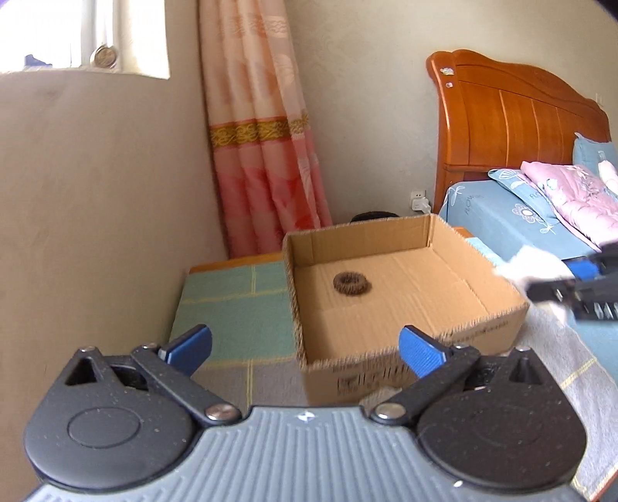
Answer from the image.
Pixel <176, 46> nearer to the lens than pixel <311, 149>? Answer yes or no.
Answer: yes
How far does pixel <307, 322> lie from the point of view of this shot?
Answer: 33.9 centimeters
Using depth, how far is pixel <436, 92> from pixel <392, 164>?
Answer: 42.4 centimeters
